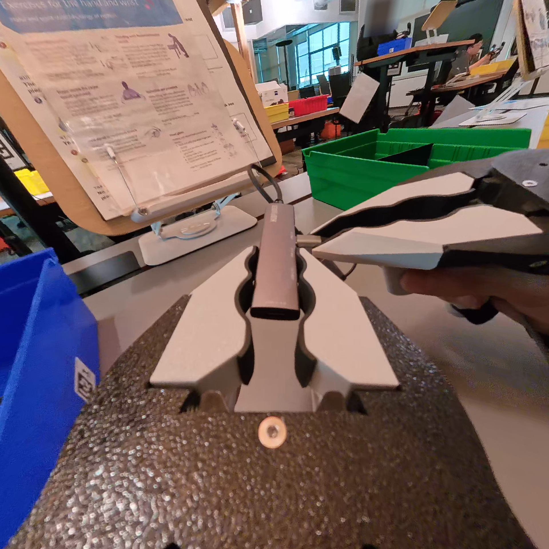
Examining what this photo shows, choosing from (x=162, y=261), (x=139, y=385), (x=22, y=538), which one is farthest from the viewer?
(x=162, y=261)

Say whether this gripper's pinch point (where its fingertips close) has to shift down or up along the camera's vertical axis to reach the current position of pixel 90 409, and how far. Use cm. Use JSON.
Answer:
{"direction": "down", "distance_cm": 4.8}

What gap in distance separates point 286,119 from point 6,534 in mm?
2237

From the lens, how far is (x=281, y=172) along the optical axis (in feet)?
11.369

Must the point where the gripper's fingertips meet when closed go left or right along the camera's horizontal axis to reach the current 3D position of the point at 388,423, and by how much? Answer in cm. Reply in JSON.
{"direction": "right", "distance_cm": 2.7}

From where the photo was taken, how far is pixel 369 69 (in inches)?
109.20

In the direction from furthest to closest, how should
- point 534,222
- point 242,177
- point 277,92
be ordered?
point 277,92 > point 242,177 > point 534,222

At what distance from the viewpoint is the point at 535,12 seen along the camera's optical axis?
28.61 inches

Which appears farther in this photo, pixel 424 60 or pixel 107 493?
pixel 424 60

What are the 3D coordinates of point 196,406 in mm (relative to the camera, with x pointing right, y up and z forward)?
(-22, -37, 64)

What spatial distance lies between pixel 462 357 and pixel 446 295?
0.093m

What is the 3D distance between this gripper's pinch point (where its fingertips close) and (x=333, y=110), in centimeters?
232.0

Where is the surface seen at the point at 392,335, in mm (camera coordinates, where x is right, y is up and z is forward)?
(40, -21, 78)

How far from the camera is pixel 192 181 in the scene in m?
0.336

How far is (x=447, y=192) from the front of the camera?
0.437 ft

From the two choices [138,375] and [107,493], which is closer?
[107,493]

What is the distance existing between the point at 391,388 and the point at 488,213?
111mm

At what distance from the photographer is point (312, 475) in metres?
0.044

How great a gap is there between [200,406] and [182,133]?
388mm

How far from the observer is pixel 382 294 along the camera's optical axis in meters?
0.261

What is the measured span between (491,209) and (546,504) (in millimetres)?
159

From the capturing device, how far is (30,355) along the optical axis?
137mm

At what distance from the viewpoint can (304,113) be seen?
6.402 feet

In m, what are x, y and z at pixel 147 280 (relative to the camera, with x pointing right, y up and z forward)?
(-0.200, -0.010, 0.364)

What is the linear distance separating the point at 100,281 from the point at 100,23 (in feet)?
1.157

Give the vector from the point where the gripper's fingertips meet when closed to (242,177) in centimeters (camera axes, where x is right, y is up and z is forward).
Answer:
(-5.1, 13.9, 21.2)

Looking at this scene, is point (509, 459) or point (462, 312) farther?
point (462, 312)
